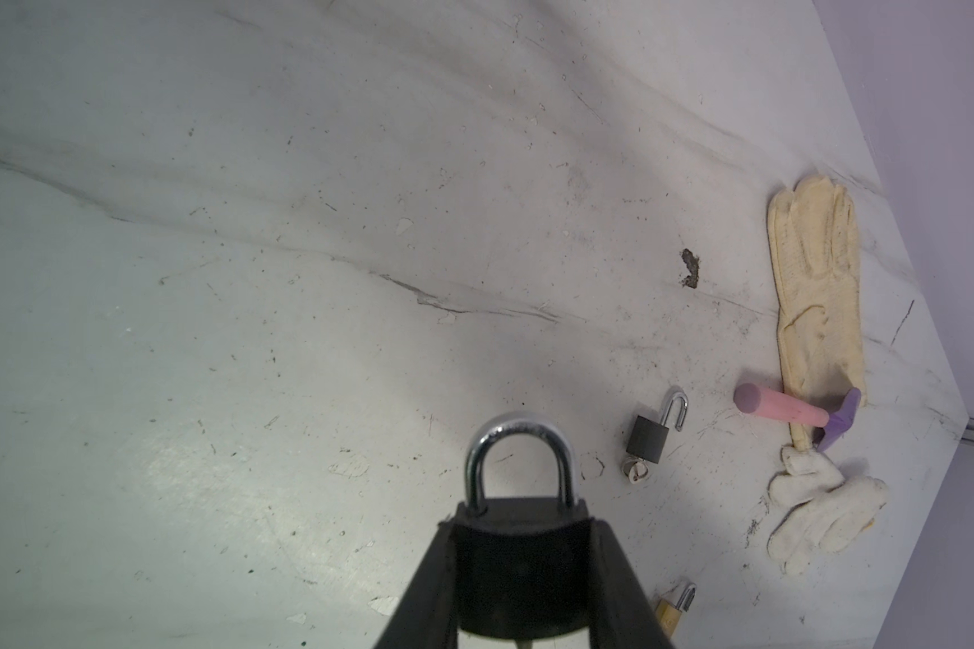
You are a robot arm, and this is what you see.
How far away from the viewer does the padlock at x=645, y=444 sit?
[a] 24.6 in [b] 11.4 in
[b] 11.4 in
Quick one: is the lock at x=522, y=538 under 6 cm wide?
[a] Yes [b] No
[a] Yes
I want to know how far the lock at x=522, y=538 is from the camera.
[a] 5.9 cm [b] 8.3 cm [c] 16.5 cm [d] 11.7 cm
[b] 8.3 cm
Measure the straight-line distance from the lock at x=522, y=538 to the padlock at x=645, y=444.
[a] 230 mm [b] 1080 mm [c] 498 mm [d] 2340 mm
[a] 230 mm
